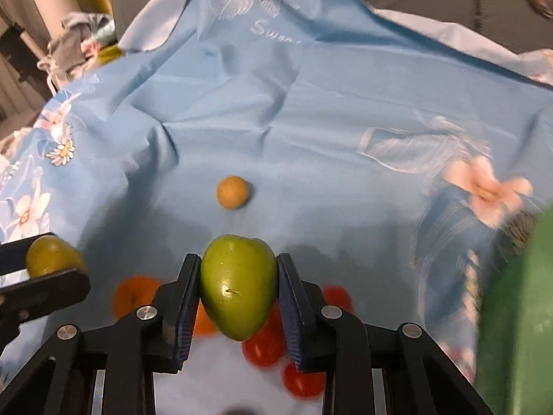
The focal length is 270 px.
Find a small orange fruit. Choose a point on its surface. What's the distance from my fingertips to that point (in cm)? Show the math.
Where the fingertips would meet: at (241, 266), depth ≈ 12.9 cm
Small orange fruit: at (233, 189), depth ≈ 21.5 cm
Forward = object depth - fingertip depth = 21.5 - 12.9 = 8.6 cm
Right of the fingertips ≈ -0.5 cm
Down from the fingertips ≈ -3.7 cm
Total distance = √(forward² + right² + down²) = √(8.6² + (-0.5)² + (-3.7)²) = 9.4 cm
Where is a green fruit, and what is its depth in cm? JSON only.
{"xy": [238, 267], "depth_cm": 10.1}
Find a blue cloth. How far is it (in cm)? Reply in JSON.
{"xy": [362, 131], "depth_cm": 21.0}
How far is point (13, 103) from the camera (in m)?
1.426
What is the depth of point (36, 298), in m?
0.088
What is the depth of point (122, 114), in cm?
30.8
